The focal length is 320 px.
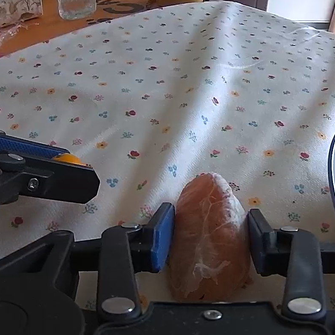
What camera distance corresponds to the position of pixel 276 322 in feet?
0.174

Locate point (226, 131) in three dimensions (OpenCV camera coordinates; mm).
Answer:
(45, -27, 235)

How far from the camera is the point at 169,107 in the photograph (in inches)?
9.97

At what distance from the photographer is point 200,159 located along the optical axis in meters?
0.209

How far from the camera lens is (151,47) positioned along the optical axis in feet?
1.117

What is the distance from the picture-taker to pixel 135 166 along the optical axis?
0.205 m

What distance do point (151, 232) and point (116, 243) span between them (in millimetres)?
19

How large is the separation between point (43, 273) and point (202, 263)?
0.208 feet

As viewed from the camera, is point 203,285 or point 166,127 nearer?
point 203,285

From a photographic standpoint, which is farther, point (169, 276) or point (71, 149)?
point (71, 149)

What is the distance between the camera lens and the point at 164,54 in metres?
0.329

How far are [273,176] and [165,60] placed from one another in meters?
0.184

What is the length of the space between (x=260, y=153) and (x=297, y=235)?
0.437 ft

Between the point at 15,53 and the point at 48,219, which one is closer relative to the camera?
the point at 48,219

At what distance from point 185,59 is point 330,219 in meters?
0.221

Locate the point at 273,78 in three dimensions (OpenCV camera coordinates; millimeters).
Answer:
(106, -90, 299)

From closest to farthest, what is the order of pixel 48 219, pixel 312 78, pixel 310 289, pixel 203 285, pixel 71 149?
pixel 310 289 < pixel 203 285 < pixel 48 219 < pixel 71 149 < pixel 312 78

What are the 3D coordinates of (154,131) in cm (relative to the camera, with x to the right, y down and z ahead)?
(-1.0, -2.6, 23.2)

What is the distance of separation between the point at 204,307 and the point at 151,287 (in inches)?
2.95

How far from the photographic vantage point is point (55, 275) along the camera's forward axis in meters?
0.070

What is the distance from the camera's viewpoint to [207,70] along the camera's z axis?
27.8 centimetres

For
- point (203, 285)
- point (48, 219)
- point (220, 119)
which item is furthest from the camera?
point (220, 119)

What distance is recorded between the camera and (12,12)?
1.354ft
